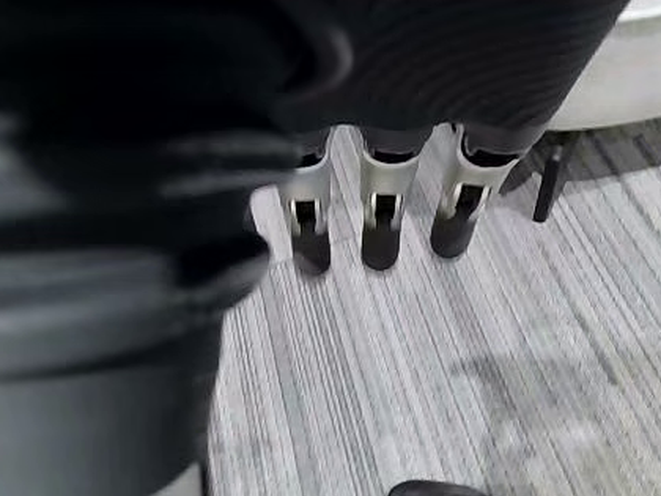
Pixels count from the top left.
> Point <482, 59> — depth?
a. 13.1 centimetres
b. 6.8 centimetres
b
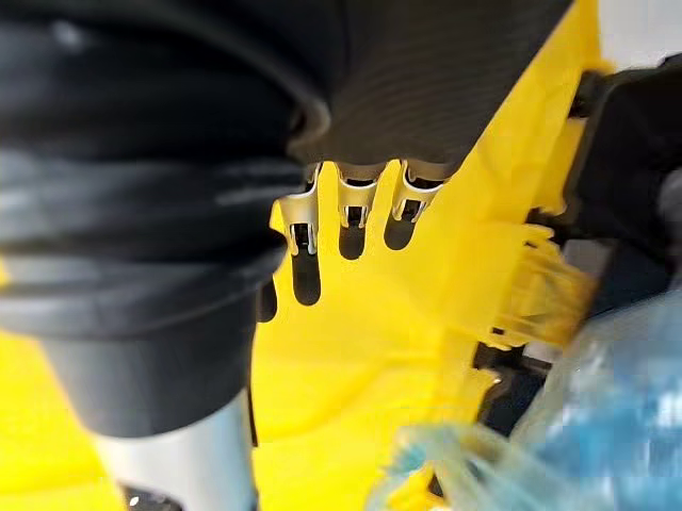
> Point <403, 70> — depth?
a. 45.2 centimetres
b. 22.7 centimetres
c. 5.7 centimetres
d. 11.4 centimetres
c
